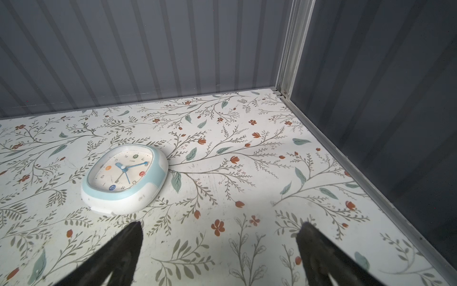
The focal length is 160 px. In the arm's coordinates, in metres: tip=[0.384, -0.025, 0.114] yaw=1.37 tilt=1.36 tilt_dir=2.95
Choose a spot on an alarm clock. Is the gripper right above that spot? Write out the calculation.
Alarm clock: at (122, 183)
Spot straight below the gripper: (219, 280)
Error right in the image ~ -0.126 m
Error up in the image ~ 0.090 m
Image right, in the arm's axes = (cos(yaw), sin(yaw)) = (cos(1.37), sin(1.37)) = (0.199, 0.980)
Image up, in the arm's axes = (-sin(yaw), cos(yaw)) = (-0.980, 0.199)
Move = error right * image right + error up * image up = -0.126 * (0.199, 0.980) + 0.090 * (-0.980, 0.199) = (-0.113, -0.106) m
Target = tip + move = (0.384, -0.025) + (-0.113, -0.106) = (0.271, -0.131) m
Distance to move = sqrt((-0.113)**2 + (-0.106)**2) = 0.155 m
Lined up (within 0.02 m)? 0.155 >= 0.02, so no
